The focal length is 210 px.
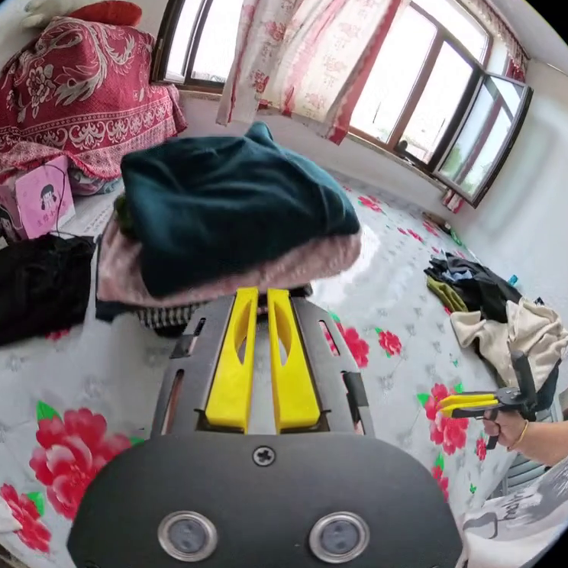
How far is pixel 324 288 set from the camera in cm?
69.4

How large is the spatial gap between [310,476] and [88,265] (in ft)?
2.16

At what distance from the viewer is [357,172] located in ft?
6.00

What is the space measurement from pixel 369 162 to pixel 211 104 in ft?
4.77

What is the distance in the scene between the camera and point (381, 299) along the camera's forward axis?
2.472 feet

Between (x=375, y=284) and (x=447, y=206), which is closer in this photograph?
(x=375, y=284)

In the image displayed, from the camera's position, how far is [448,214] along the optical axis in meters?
2.15

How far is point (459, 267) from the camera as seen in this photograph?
1.08 meters

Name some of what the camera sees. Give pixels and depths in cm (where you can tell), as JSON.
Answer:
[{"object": "flowered bed", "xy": [388, 275], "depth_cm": 89.6}, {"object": "dark green long sleeve", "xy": [228, 211]}, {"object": "black garment", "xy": [26, 298]}, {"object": "red patterned blanket", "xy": [75, 92]}, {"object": "pink box", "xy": [41, 199]}]

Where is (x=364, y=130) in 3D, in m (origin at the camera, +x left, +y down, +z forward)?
(-0.839, -1.543, 1.786)

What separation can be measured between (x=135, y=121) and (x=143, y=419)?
127.8cm

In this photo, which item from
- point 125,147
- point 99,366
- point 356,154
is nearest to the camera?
point 99,366

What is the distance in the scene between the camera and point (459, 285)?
0.95m

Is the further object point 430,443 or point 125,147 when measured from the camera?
point 125,147

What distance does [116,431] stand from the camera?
0.24 m

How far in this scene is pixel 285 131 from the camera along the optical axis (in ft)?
5.04

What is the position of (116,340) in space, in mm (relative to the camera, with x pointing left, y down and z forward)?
(350, 119, 356)

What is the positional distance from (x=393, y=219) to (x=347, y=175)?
2.151 feet
